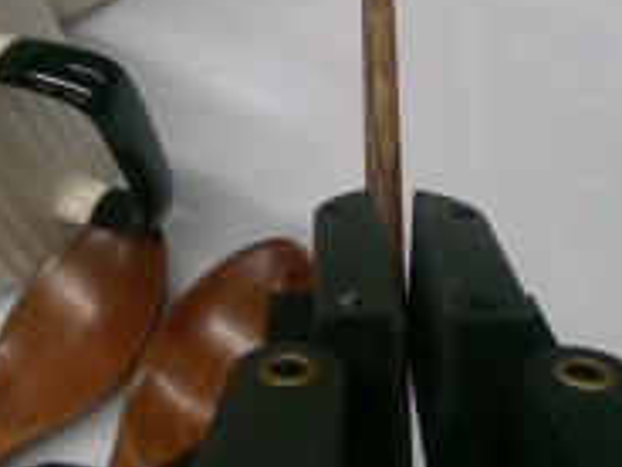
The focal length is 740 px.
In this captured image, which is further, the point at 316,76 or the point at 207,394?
the point at 316,76

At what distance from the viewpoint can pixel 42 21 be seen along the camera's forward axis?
0.18m

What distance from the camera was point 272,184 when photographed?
0.23 m

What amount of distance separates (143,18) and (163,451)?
0.17 meters

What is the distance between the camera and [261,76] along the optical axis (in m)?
0.26

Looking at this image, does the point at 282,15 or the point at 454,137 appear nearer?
the point at 454,137

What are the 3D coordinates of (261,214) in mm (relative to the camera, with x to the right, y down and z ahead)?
(-15, -6, 225)

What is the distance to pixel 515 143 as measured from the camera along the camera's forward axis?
0.23 m

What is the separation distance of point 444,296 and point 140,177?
111mm

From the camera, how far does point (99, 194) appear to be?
20.5 centimetres

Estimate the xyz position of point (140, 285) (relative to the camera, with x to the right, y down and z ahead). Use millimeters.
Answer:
(-46, 14, 201)

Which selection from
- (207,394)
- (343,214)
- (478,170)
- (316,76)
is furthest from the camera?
(316,76)

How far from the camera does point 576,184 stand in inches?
8.59

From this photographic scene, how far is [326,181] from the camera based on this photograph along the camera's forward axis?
0.753ft

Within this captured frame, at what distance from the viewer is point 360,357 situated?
0.250 ft

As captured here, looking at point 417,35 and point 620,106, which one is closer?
point 620,106

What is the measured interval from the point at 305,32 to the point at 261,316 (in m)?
0.12

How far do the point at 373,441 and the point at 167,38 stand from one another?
226 mm

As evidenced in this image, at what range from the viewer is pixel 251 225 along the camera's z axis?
0.22m

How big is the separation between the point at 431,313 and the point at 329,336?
0.01m

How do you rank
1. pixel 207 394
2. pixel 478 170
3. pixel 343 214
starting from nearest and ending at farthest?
1. pixel 343 214
2. pixel 207 394
3. pixel 478 170

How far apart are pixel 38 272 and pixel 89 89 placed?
77 millimetres

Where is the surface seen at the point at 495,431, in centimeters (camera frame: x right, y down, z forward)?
(1.9, 2.0, 7.6)
